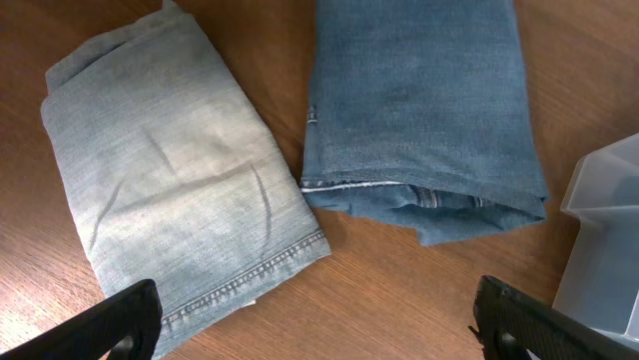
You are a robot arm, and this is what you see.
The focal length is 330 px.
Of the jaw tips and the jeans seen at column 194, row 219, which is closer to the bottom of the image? The jaw tips
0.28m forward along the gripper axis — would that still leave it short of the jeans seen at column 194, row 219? Nope
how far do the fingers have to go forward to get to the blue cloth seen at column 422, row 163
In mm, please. 150mm
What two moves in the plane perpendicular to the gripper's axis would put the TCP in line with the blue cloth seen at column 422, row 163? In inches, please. Right: 3.0in and down: 0.9in
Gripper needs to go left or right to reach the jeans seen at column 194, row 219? Left
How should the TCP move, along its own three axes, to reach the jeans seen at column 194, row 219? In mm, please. Left: 96mm, down: 63mm and forward: 138mm
